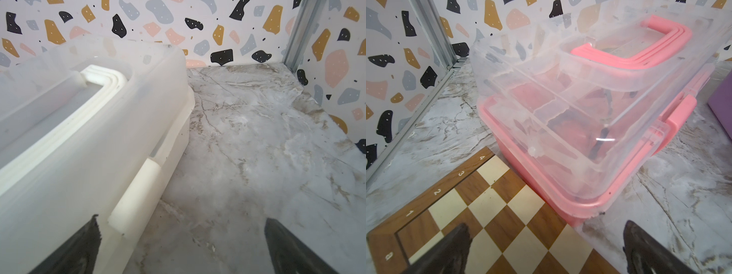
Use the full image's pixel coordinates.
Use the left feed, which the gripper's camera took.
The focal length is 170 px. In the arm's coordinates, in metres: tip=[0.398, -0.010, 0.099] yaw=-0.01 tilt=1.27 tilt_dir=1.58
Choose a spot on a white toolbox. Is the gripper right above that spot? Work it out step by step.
White toolbox: at (50, 139)
Spot straight below the gripper: (187, 265)
Error right in the image ≈ -0.081 m
Error up in the image ≈ 0.036 m
Image right, in the arm's axes = (cos(yaw), sin(yaw)) = (cos(-0.01), sin(-0.01)) = (1.000, -0.010)
Image up, in the arm's axes = (-sin(yaw), cos(yaw)) = (0.010, 1.000)
Move = error right · image right + error up · image up = -0.081 · (1.000, -0.010) + 0.036 · (0.010, 1.000) = (-0.081, 0.037) m
Target = tip + move = (0.398, -0.010) + (-0.081, 0.037) = (0.317, 0.027) m
Distance to move = √((-0.081)² + 0.037²) = 0.089 m
Lined up (within 0.02 m)? 0.089 ≥ 0.02, so no
